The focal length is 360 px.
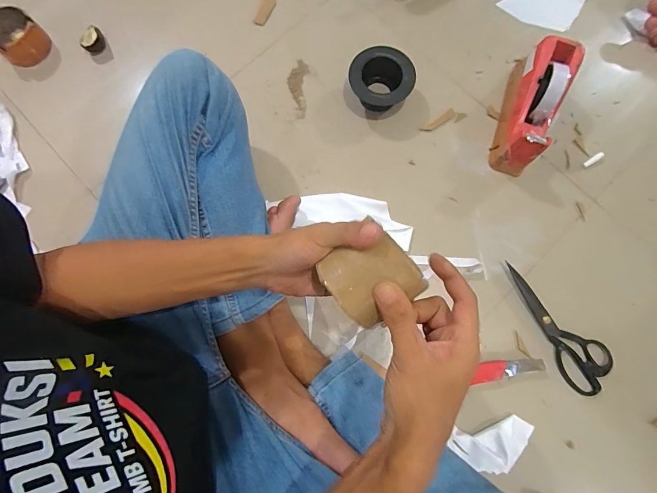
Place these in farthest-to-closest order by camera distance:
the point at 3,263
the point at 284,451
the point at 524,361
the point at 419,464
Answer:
the point at 524,361
the point at 284,451
the point at 3,263
the point at 419,464

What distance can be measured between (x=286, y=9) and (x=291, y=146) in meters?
0.29

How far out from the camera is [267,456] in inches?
15.61

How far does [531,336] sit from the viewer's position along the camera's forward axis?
552 millimetres

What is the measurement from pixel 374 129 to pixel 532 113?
0.25 metres

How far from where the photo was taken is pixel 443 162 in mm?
616

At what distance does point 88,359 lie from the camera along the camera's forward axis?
29.3 cm

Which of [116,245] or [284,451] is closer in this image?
[116,245]

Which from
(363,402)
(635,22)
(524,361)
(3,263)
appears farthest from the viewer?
(635,22)

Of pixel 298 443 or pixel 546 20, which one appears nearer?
pixel 298 443

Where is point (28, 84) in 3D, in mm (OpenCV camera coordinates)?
(-555, -300, 656)

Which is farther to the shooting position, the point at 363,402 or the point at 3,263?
the point at 363,402

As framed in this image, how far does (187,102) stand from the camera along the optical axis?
1.467 feet

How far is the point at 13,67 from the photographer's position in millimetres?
653

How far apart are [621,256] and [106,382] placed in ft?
2.43

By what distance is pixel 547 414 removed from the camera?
1.747 ft

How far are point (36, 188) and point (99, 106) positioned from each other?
18.0 centimetres

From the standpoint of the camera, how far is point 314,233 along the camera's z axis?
0.31 meters

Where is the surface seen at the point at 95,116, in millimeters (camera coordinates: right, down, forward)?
(-423, -236, 645)

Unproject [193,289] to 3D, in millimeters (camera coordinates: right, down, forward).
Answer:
(-135, 43, 357)

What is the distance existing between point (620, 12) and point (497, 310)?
63.5 centimetres

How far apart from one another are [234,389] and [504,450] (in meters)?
0.40

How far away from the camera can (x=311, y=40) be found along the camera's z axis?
0.66m
